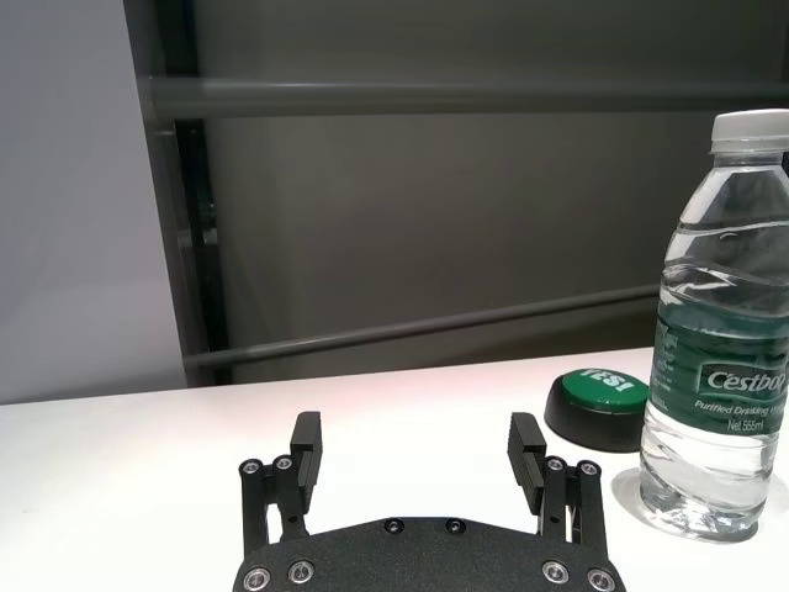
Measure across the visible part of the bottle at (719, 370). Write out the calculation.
True size ≈ 22.5 cm
Opposite edges: (699, 536), (751, 111)
Size in the image = √((751 − 699)² + (536 − 111)²) = 428 px
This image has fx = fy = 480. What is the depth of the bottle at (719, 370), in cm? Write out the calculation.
Depth = focal length × true size ÷ size in the image = 480 × 22.5 ÷ 428 = 25.2 cm
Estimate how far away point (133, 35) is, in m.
0.493
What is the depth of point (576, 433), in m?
0.372
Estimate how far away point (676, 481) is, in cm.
26.9
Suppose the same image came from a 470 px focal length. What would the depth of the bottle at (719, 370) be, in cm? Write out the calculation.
Depth = focal length × true size ÷ size in the image = 470 × 22.5 ÷ 428 = 24.7 cm
